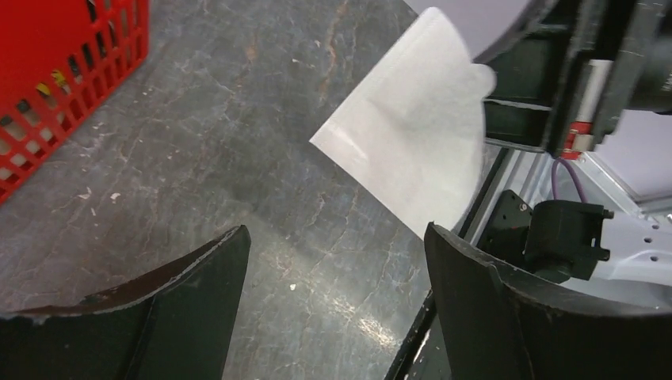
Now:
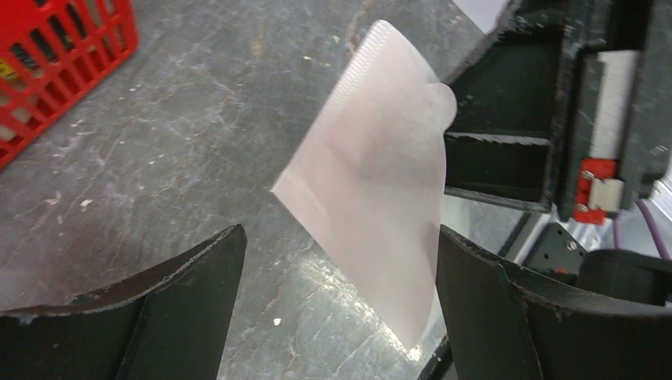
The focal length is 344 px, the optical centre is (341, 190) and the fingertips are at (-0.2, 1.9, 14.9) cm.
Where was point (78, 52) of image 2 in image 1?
[108, 61]
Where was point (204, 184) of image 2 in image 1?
[218, 173]
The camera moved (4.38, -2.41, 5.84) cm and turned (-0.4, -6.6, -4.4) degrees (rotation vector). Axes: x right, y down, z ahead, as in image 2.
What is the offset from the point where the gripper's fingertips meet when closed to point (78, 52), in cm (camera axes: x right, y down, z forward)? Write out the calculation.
Match in image 1: (108, 61)
Lens distortion: small
Without the rotation = (108, 61) rotated by (0.4, 6.6, 4.4) degrees = (171, 52)
Shift in x = 171 - 78 = 93 px
Pixels from centre = 171 - 341 = -170 px
Depth = (focal length × move right - pixels from centre × move ahead) / shift = (344 × 4.38 - (-170) × 5.84) / 93 = (1506.72 - (-992.8)) / 93 = 2499.52 / 93 = 26.9 cm
Right of the camera ≈ -20.9 cm
Down from the camera ≈ -11.0 cm
From the fingertips = (right, down, depth) - fingertips = (-20.9, -11.0, 26.9) - (-0.2, 1.9, 14.9) = (-20.7, -12.9, 12.0) cm
Between the fingers? no
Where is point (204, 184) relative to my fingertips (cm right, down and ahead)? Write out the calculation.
Match in image 1: (218, 173)
Lens distortion: small
Without the rotation = (218, 173) rotated by (0.4, 6.6, 4.4) degrees = (263, 164)
Shift in x = 263 - 204 = 59 px
Pixels from centre = 263 - 341 = -78 px
Depth = (focal length × move right - pixels from centre × move ahead) / shift = (344 × 4.38 - (-78) × 5.84) / 59 = (1506.72 - (-455.52)) / 59 = 1962.24 / 59 = 33.3 cm
Right of the camera ≈ -13.4 cm
Down from the camera ≈ -0.7 cm
From the fingertips = (right, down, depth) - fingertips = (-13.4, -0.7, 33.3) - (-0.2, 1.9, 14.9) = (-13.2, -2.6, 18.4) cm
Between the fingers? no
